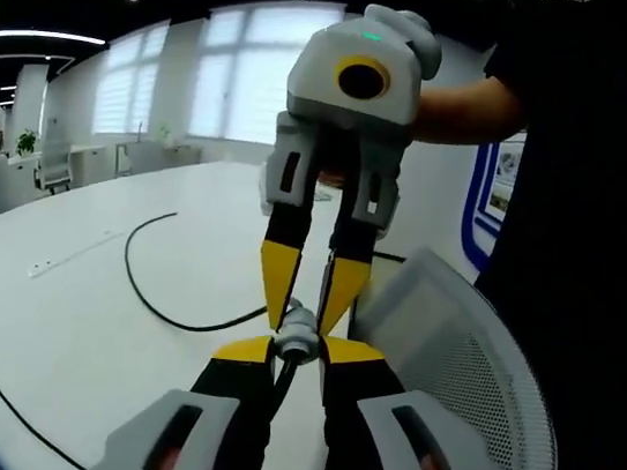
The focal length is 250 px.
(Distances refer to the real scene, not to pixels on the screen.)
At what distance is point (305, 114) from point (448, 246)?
2718mm

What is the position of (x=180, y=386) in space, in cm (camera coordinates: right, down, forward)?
(-15.1, 17.9, 21.4)

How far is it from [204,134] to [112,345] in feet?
9.48

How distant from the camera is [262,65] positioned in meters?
2.18

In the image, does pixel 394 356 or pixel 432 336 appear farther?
pixel 394 356

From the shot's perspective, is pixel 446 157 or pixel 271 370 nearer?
pixel 271 370

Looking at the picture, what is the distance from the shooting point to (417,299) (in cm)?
31.9

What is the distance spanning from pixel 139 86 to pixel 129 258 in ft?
12.50

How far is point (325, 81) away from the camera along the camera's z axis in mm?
109

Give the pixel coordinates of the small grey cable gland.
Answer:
(295, 345)

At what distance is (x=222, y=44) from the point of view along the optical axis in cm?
214.4

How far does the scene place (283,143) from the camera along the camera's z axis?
0.472ft

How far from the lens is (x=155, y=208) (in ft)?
2.28

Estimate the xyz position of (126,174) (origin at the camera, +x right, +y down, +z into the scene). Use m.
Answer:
(-2.550, -0.816, 2.554)

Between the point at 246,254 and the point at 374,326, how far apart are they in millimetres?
332

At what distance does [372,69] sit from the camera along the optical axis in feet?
0.32

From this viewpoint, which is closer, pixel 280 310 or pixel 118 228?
pixel 280 310

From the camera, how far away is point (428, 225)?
2.40m
